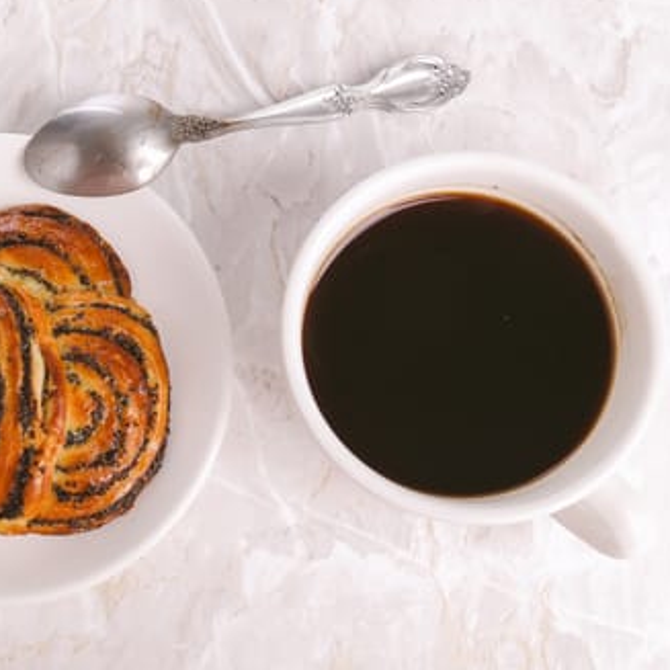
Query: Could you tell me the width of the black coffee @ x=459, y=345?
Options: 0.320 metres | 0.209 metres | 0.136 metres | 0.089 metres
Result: 0.089 metres
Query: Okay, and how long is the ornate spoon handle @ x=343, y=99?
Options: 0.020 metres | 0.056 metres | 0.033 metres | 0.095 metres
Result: 0.095 metres
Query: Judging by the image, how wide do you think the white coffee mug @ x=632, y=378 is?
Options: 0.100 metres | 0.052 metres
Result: 0.100 metres
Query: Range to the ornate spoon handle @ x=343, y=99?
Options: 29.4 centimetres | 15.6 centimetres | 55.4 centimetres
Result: 55.4 centimetres
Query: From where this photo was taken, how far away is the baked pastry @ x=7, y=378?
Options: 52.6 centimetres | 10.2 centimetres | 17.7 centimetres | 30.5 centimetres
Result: 52.6 centimetres
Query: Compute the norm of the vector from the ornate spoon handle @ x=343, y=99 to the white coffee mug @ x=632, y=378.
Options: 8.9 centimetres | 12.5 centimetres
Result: 12.5 centimetres
